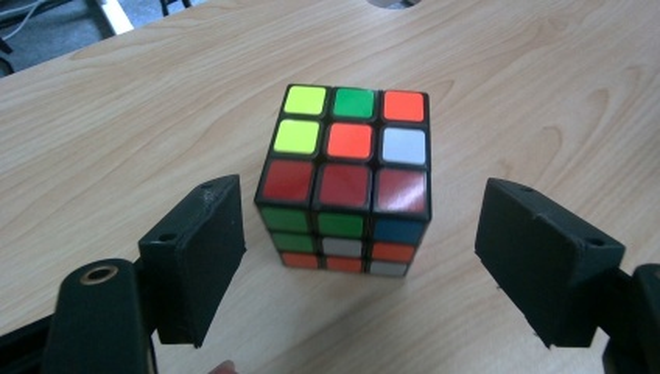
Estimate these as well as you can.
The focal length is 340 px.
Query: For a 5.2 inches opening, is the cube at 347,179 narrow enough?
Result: yep
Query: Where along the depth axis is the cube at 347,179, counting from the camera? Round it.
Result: approx. 11 centimeters
